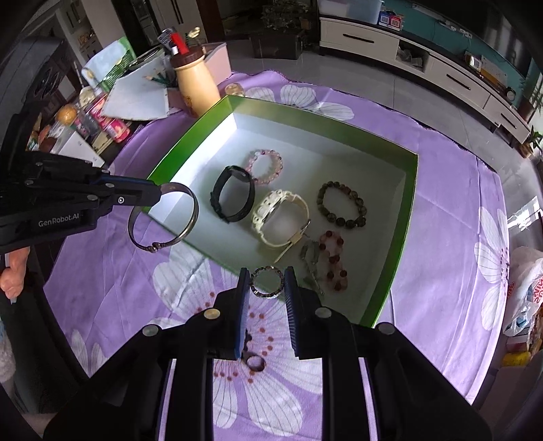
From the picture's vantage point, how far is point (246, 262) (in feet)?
0.78

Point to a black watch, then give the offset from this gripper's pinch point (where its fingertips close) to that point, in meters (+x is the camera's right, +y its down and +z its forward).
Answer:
[232,193], offset (-0.049, -0.073, 0.149)

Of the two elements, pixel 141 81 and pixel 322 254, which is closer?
pixel 322 254

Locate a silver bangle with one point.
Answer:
[190, 217]

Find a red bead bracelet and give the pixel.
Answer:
(333,260)

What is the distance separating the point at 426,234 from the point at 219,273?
0.28 meters

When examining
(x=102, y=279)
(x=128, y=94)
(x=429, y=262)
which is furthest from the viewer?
(x=128, y=94)

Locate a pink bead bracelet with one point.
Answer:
[265, 166]

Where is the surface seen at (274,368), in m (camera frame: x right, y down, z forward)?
(0.007, 0.162, 0.186)

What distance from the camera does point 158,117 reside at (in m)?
0.34

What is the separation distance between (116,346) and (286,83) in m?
0.58

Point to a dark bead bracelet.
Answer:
(341,204)

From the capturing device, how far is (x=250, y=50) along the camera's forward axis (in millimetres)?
1479

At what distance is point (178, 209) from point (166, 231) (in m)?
0.04

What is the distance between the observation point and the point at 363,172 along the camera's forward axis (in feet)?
0.87

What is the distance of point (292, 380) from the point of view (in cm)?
17.8

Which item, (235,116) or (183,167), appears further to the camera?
(235,116)

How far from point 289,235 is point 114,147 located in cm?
47.5

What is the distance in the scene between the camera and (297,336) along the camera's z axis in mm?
69

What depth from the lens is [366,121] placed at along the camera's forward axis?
317mm

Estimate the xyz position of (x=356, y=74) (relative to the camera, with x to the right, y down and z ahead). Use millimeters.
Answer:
(637, -1051, 1136)

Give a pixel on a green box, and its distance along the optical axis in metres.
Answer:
(409,210), 0.165 metres

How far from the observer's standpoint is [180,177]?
27.1 cm
